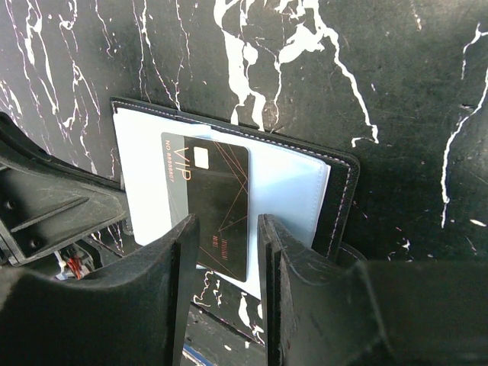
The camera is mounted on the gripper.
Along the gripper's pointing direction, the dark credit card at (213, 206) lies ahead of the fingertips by 0.014m.
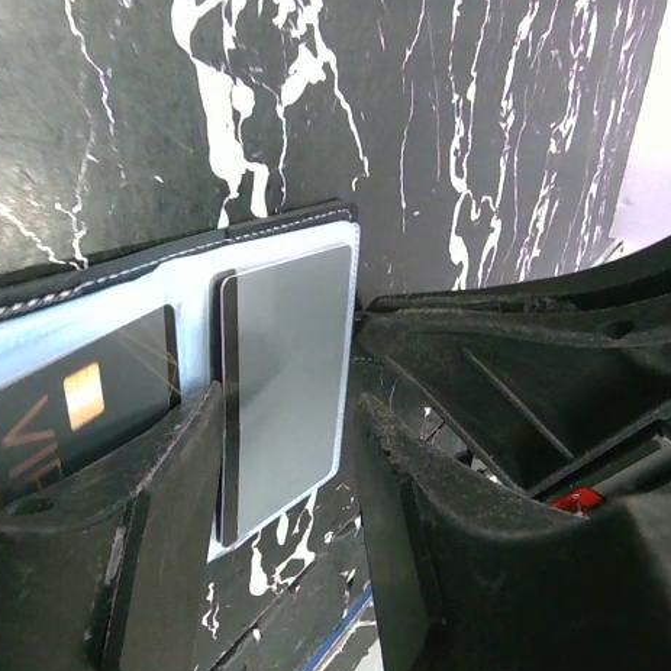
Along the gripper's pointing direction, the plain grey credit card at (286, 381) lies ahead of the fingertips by 0.017m.
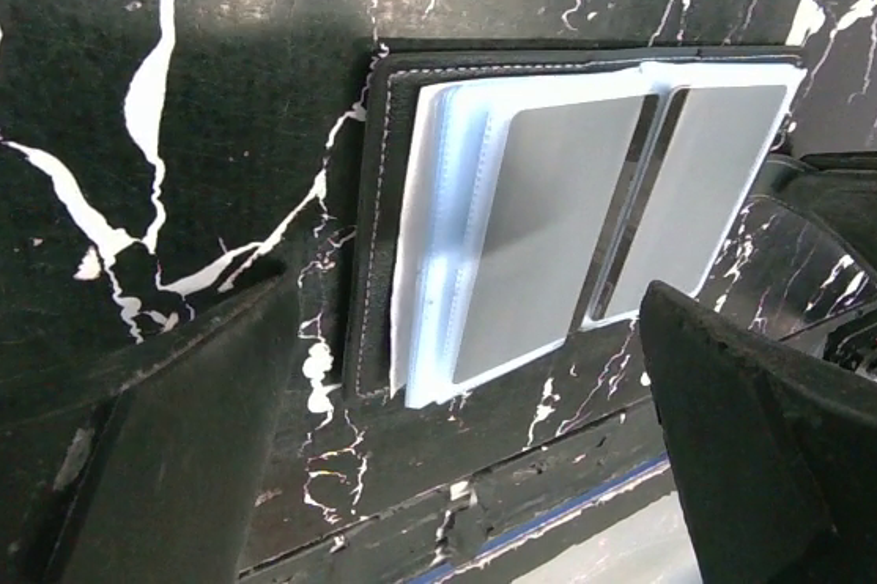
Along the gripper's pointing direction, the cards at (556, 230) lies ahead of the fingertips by 0.023m.
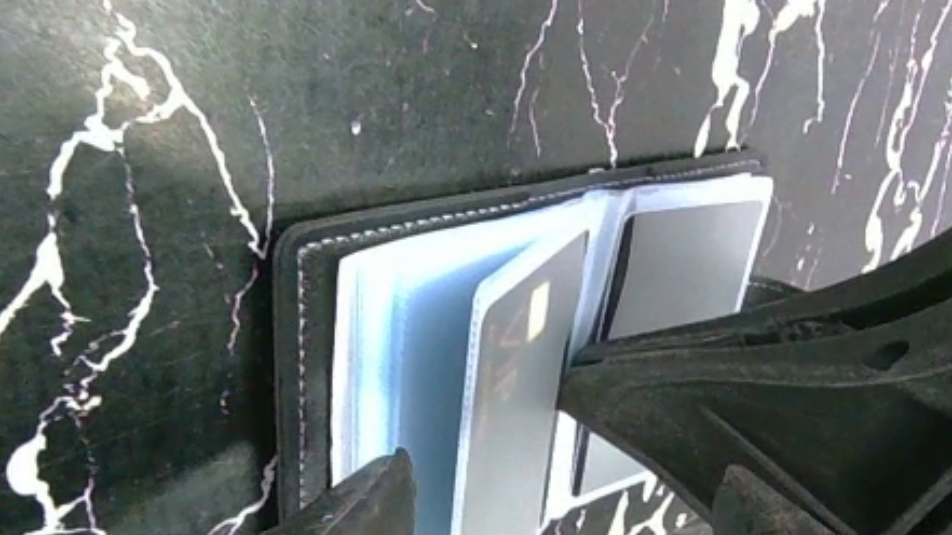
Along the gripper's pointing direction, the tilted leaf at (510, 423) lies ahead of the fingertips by 0.028m.
